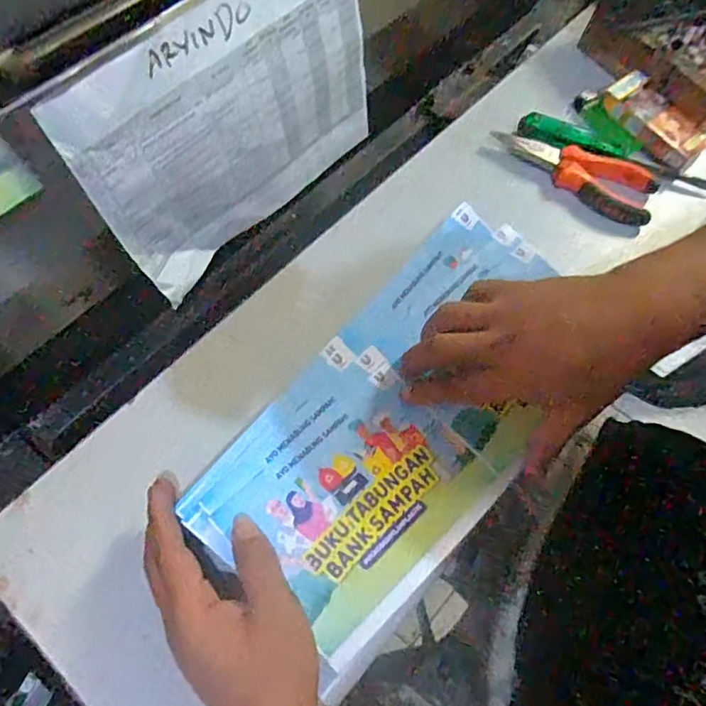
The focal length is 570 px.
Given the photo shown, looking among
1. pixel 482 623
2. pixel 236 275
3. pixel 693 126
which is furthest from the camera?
pixel 236 275

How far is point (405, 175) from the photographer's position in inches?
20.63

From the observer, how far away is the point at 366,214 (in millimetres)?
501

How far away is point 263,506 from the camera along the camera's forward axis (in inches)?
13.83

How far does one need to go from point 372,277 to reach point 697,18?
0.443 metres

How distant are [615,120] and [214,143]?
0.369 meters

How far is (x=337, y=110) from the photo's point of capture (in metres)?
0.560

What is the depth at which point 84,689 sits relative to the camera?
0.347 meters

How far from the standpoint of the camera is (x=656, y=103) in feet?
1.765

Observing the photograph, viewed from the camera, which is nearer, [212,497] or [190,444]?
[212,497]

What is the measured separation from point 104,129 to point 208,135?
0.086 m

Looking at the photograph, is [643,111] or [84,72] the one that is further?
[643,111]

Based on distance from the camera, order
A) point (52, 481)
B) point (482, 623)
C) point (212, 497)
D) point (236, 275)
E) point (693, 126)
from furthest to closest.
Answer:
point (236, 275) → point (693, 126) → point (482, 623) → point (52, 481) → point (212, 497)

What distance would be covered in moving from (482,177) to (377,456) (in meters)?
0.292

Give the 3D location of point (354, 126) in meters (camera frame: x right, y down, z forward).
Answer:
(0.001, -0.238, 0.597)

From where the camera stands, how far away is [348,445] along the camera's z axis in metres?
0.373

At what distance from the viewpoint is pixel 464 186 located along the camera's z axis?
522 mm

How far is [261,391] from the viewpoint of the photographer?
415mm

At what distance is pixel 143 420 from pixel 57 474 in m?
0.067

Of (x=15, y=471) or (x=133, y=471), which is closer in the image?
(x=133, y=471)

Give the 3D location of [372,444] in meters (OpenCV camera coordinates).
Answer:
(0.013, 0.061, 0.377)

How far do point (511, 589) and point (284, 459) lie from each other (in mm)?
220

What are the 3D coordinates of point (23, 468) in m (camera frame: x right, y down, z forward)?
(-0.316, 0.111, 0.545)
